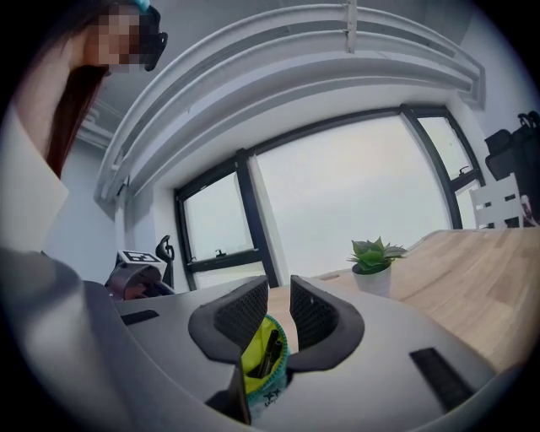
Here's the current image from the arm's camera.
What distance separates the surface at column 278, row 164 from the camera? Answer: 40.3 inches
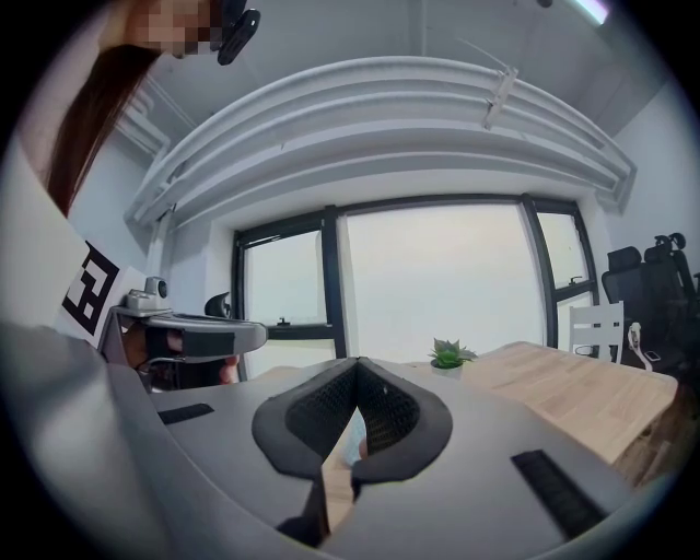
What distance separates the surface at column 265, row 143 from the camera? Answer: 28.0 inches
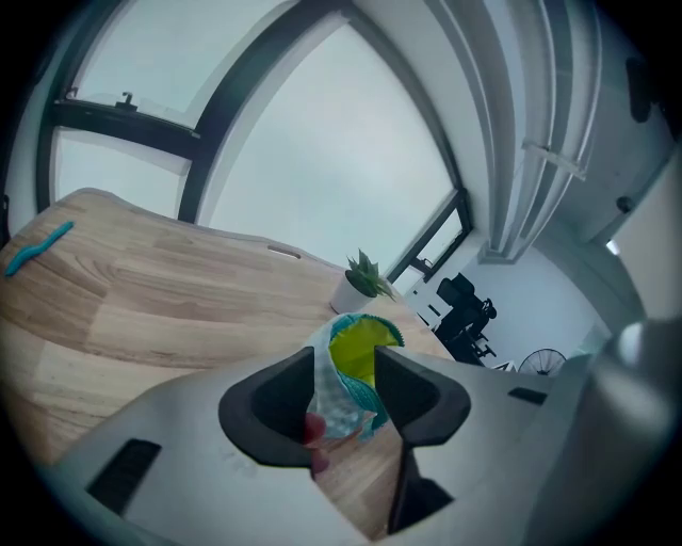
What distance separates the surface at column 240, row 288 from the camera? Answer: 11.5 inches
